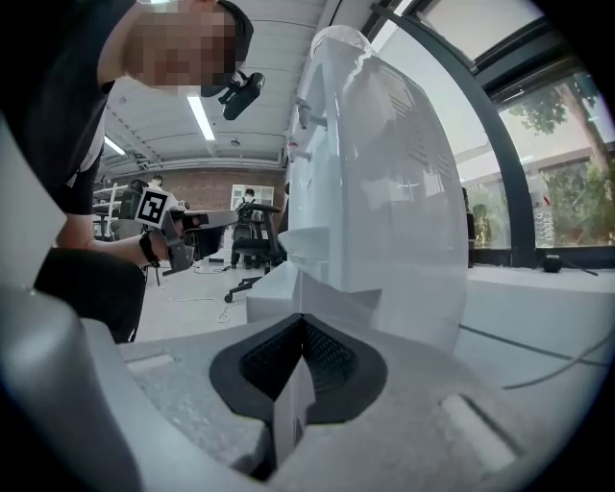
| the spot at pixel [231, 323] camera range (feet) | 2.3 |
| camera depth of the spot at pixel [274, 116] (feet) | 7.1 |
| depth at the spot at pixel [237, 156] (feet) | 10.8 |
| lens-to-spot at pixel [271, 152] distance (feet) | 10.8 |
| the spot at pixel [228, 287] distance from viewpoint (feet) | 4.4 |
